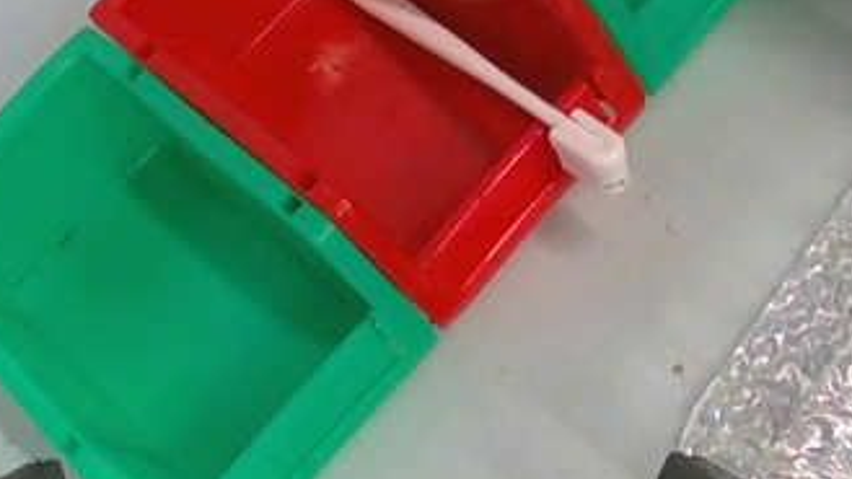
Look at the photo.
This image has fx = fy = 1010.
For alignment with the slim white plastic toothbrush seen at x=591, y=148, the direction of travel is right.
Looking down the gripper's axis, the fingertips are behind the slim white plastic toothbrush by 193 millimeters.
